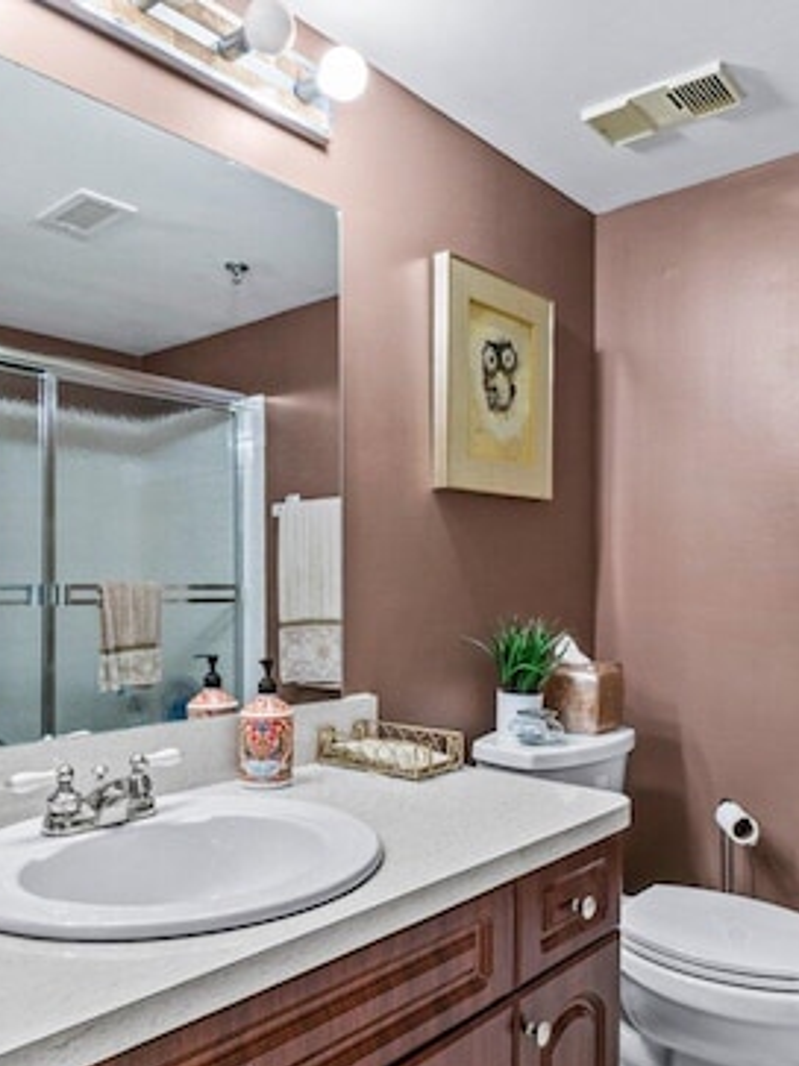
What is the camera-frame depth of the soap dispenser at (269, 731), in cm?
148.8
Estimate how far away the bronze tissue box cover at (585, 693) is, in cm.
210.7
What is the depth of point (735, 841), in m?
2.19
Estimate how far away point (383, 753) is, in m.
1.65
